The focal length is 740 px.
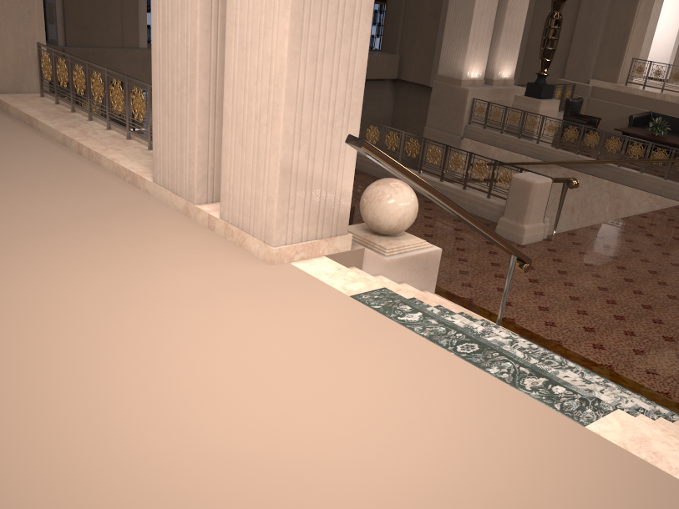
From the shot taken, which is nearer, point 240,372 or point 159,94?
point 240,372

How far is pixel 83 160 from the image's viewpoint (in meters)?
7.27

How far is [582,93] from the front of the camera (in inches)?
734

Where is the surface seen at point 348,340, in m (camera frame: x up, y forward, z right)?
(-0.50, 4.24, 0.05)

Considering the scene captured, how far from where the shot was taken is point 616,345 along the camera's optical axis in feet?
22.6

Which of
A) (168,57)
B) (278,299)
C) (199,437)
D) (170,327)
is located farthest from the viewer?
(168,57)

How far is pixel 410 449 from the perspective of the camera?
10.7 ft

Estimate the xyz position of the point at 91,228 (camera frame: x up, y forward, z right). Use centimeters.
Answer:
(19, 554, -185)

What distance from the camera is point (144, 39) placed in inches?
715

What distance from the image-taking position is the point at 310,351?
4063 millimetres

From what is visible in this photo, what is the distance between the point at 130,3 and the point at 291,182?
1426 centimetres

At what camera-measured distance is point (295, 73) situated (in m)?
4.86

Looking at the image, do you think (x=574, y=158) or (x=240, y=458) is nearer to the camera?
(x=240, y=458)

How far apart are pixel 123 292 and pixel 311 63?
189cm

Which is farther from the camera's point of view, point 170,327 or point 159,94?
point 159,94

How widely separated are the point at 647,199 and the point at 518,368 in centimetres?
993

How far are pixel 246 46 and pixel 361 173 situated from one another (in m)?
7.03

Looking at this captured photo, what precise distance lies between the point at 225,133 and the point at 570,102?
1304 cm

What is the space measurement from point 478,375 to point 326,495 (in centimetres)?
141

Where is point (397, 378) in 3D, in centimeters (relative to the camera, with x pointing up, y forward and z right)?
(-66, 388, 31)

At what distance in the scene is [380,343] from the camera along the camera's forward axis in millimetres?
4251

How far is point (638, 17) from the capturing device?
1793 cm

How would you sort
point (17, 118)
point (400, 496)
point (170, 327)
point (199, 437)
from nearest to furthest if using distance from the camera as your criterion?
point (400, 496), point (199, 437), point (170, 327), point (17, 118)
